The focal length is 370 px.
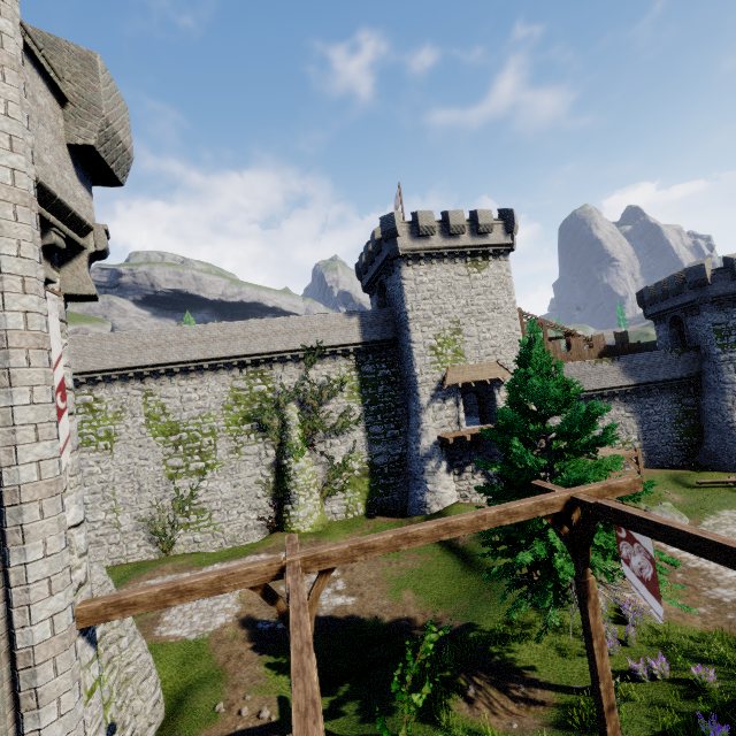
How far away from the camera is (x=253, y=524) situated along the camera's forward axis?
2738 cm

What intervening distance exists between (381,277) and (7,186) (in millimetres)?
29062

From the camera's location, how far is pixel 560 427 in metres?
10.5

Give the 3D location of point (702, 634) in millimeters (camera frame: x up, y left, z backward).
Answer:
(-9535, -11965, -13180)

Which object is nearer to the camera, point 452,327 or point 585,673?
point 585,673

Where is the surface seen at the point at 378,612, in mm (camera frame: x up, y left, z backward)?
(-11372, -508, -17125)

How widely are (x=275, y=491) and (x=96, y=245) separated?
23.9 meters

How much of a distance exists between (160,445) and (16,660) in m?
24.5

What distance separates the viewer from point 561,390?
11633mm

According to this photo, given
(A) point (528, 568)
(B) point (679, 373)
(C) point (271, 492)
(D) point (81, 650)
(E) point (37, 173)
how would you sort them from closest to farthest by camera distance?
(E) point (37, 173)
(D) point (81, 650)
(A) point (528, 568)
(C) point (271, 492)
(B) point (679, 373)

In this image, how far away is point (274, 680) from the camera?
44.3ft

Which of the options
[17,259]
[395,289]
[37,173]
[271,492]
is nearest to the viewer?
[17,259]

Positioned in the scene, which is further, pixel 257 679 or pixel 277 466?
pixel 277 466

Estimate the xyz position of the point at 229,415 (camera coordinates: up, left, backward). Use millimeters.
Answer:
(-3581, 10397, -27609)

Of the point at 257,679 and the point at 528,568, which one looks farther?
the point at 257,679

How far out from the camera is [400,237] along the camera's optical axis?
28078mm

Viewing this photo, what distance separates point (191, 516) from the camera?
26484 mm

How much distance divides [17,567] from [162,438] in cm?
2450

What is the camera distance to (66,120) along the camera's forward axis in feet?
21.5

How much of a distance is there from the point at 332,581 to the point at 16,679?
17958mm

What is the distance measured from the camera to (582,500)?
7.71 m

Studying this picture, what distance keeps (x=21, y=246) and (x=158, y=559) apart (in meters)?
26.5

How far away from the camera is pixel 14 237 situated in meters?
4.85
